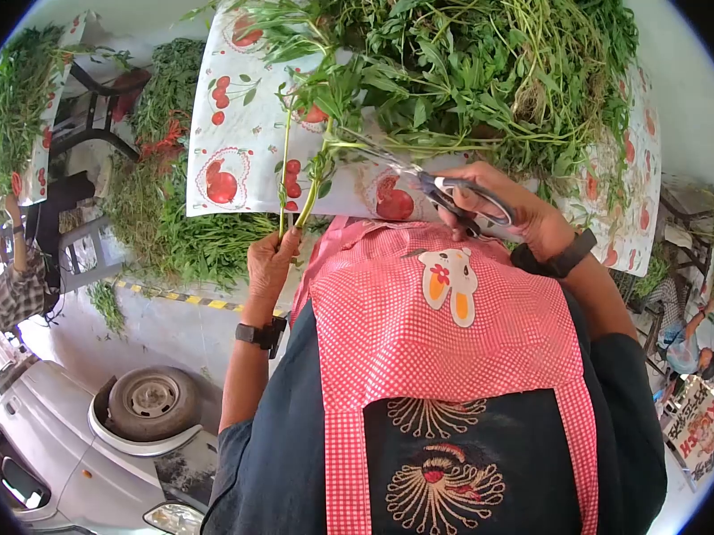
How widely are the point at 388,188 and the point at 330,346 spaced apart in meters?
0.309

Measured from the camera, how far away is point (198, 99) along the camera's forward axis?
36.8 centimetres

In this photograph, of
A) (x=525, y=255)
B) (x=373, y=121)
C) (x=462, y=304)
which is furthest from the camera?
(x=373, y=121)

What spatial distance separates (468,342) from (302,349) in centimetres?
12.6

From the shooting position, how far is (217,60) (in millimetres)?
337

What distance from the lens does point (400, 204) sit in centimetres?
43.6

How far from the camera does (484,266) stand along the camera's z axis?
25.2 cm

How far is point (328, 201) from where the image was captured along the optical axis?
43.1 cm

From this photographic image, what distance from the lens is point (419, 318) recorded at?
177 mm

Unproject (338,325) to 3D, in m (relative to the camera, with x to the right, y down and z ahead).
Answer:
(-0.013, 0.042, 0.197)

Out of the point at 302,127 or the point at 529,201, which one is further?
the point at 302,127

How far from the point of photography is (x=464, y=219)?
0.297m

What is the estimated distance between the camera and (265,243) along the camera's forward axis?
0.380 meters

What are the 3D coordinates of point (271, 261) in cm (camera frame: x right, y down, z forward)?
(-12.1, -0.8, 37.4)

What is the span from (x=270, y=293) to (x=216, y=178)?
9.04 inches

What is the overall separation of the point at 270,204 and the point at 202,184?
137 mm

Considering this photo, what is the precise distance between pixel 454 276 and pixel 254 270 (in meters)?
0.276

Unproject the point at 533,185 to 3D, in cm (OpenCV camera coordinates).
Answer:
(33.5, -15.8, 42.7)

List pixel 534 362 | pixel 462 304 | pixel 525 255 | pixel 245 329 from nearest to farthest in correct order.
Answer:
pixel 534 362
pixel 462 304
pixel 525 255
pixel 245 329

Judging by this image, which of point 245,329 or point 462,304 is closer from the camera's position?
point 462,304

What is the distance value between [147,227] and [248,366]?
3.899 feet

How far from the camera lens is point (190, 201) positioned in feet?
1.415

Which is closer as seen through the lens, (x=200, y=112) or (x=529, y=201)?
(x=529, y=201)
